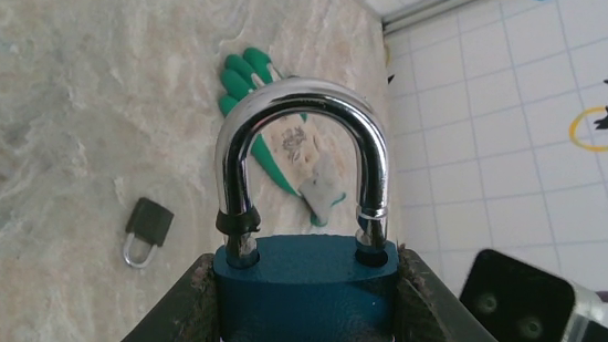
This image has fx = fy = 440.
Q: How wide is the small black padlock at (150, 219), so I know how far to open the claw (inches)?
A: 1.2 in, roughly.
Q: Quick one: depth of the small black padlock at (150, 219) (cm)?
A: Its depth is about 33.4 cm.
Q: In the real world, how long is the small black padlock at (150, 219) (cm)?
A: around 4.8 cm
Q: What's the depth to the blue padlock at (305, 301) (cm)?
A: It's 8.2 cm away.
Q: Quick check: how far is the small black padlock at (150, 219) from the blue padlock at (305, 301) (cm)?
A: Approximately 28.0 cm.
